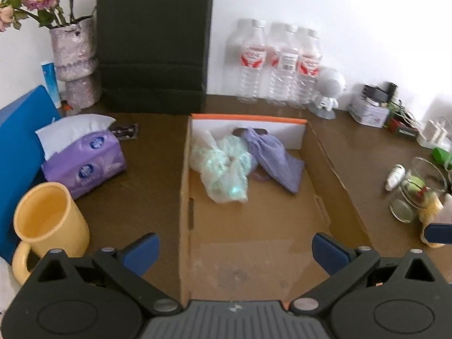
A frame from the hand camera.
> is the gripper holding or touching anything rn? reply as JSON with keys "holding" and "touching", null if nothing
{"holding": null, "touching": null}
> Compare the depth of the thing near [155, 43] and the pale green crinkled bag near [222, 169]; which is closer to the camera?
Between the thing near [155, 43] and the pale green crinkled bag near [222, 169], the one that comes first in depth is the pale green crinkled bag.
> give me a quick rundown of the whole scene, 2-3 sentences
An open cardboard box sits in the middle of a brown tabletop with a pale green crinkled plastic bag and a purple cloth pouch at its far end. To the left are a yellow mug, a purple tissue pack and a vase of flowers, and clear plastic bottles stand at the back by a white wall. Glassware and assorted small items are on the right, with black gripper parts with blue tips along the bottom edge.
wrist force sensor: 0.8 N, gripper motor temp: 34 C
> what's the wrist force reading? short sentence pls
The wrist force sensor reads 0.8 N.
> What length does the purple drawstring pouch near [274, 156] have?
The estimate for the length of the purple drawstring pouch near [274, 156] is 5.1 inches.
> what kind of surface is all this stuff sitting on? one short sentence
It's on a brown tabletop.
